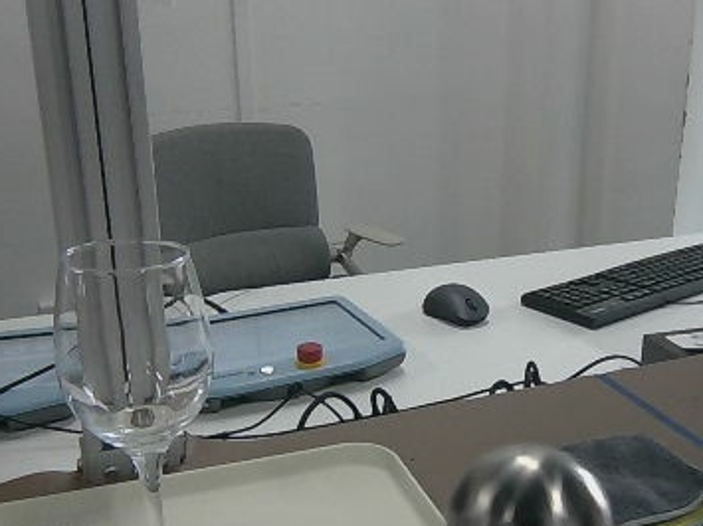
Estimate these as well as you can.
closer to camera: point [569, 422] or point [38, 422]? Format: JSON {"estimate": "point [569, 422]"}
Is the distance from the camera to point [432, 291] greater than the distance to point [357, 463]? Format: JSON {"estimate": true}
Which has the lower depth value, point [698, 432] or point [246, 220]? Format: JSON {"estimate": "point [698, 432]"}
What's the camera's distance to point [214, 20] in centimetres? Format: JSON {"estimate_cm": 232.6}
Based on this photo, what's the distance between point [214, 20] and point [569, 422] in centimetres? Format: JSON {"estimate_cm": 182.7}
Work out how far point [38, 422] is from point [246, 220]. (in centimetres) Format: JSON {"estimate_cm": 122.9}
